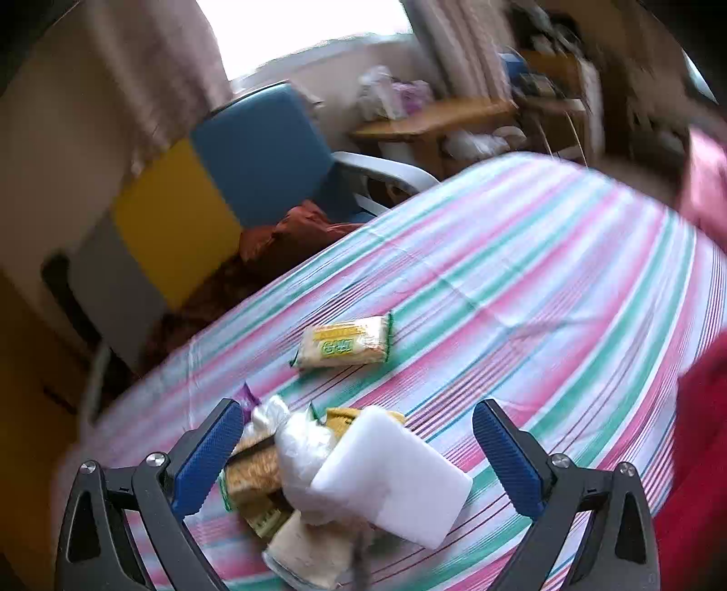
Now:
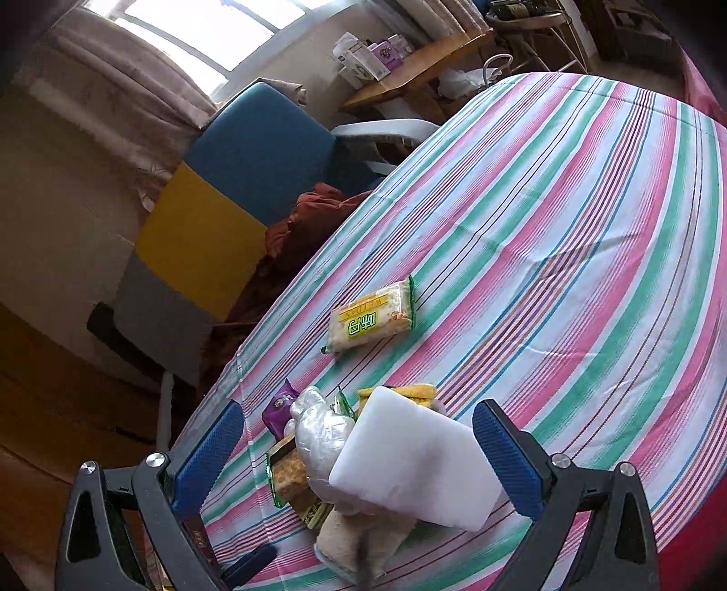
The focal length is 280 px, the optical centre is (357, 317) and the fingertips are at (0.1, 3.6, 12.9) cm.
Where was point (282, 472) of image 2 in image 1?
[238, 475]
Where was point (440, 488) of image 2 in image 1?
[413, 505]
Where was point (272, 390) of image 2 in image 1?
[227, 391]
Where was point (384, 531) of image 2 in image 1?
[344, 544]
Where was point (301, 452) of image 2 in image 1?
[282, 457]
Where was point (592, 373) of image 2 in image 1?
[543, 425]
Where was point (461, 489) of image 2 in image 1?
[430, 507]
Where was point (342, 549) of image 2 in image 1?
[302, 559]
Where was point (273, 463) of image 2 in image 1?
[228, 465]
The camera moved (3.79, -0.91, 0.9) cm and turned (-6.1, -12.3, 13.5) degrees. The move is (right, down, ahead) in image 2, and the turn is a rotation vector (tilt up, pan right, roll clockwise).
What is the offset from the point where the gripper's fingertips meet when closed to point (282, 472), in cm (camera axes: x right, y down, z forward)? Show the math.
In image 1: (238, 475)
Lens distortion: large, but it mostly cancels out here
Corrected for the turn = (238, 475) rotated by (6.1, 12.3, -13.5) degrees = (340, 445)
Shift in x = 340 - 282 = 58 px
Pixels from centre = 340 - 357 = -17 px
Depth = (focal length * move right - pixels from centre * move ahead) / shift = (280 * 3.79 - (-17) * 0.9) / 58 = (1061.2 - (-15.3)) / 58 = 1076.5 / 58 = 18.6 cm
Right of the camera: about -5.8 cm
Down from the camera: about 11.9 cm
From the fingertips = (right, down, depth) - fingertips = (-5.8, 11.9, 18.6) - (0.1, 3.6, 12.9) = (-5.9, 8.3, 5.7) cm
Between the fingers? no
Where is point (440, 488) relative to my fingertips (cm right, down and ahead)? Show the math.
In image 1: (413, 505)
Lens distortion: large, but it mostly cancels out here
Corrected for the turn = (413, 505) rotated by (6.1, 12.3, -13.5) degrees = (514, 453)
Shift in x = 514 - 440 = 74 px
Pixels from centre = 514 - 357 = 157 px
Depth = (focal length * move right - pixels from centre * move ahead) / shift = (280 * 3.79 - 157 * 0.9) / 74 = (1061.2 - 141.3) / 74 = 919.9 / 74 = 12.4 cm
Right of the camera: about 4.5 cm
Down from the camera: about 9.1 cm
From the fingertips = (right, down, depth) - fingertips = (4.5, 9.1, 12.4) - (0.1, 3.6, 12.9) = (4.4, 5.5, -0.5) cm
Between the fingers? no
